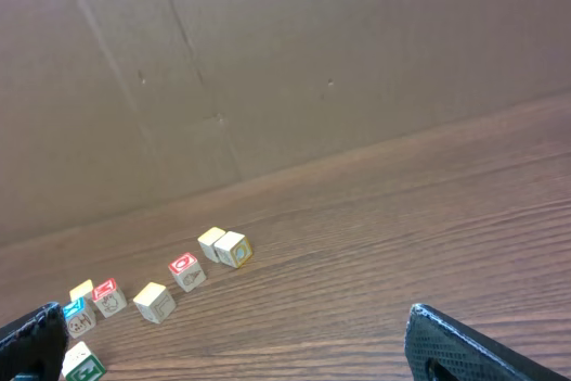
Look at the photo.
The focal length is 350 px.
Between the white block at pixel <154, 302> and the image centre, which has the larger pixel x-coordinate, the object or the centre?
the centre
Of the two upright gridlines in a rule-of-thirds overlay, which one, right or left, is more distant from the green block at pixel <87, 373>?
right
